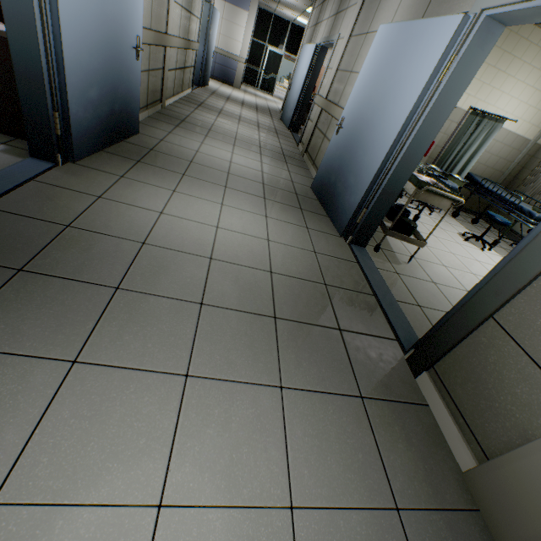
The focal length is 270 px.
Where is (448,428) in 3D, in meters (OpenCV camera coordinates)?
(1.02, 0.90, 1.54)

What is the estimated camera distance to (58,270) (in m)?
1.59

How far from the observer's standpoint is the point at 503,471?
1.24 metres

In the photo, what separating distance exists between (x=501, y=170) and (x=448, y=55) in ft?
19.1

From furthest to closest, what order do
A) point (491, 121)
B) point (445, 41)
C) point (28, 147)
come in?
point (491, 121) → point (28, 147) → point (445, 41)

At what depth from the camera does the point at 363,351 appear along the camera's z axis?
1.88m

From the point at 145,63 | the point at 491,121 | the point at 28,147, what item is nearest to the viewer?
the point at 28,147

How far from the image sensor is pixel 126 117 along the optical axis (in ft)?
10.6

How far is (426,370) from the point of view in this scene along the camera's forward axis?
5.83ft

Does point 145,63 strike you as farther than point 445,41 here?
Yes

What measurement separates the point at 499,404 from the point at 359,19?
5.72 metres

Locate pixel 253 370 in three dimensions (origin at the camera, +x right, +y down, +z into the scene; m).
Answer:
(-0.10, 0.55, 1.49)

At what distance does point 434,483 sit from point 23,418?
1.83m

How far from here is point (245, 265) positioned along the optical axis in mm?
2203

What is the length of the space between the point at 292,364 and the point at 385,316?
3.58 feet

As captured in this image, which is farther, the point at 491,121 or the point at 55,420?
the point at 491,121

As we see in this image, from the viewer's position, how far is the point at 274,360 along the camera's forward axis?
62.3 inches

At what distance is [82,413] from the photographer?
3.58 ft

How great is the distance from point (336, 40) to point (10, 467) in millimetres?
7199

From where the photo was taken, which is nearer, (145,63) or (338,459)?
(338,459)

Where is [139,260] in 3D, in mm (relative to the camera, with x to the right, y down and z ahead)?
(-898, -67, 1860)

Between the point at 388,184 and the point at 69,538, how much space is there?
3107 millimetres

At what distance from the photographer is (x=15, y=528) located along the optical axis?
2.68ft
